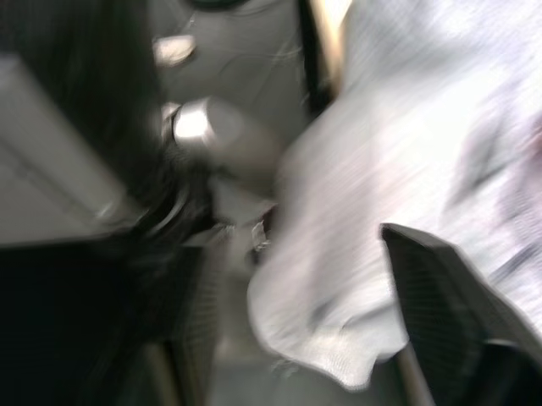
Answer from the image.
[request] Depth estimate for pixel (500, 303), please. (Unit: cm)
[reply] 6.6 centimeters.
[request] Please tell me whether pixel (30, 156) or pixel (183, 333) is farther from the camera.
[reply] Pixel (30, 156).
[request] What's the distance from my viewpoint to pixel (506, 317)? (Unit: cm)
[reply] 6.3 centimeters.
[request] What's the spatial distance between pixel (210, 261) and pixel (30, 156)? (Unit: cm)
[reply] 9.2 centimeters.
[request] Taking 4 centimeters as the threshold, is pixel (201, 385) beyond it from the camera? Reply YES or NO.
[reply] YES.
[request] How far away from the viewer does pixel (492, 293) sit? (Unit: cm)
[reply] 6.8 centimeters.
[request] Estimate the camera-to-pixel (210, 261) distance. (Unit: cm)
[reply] 8.1 centimeters.
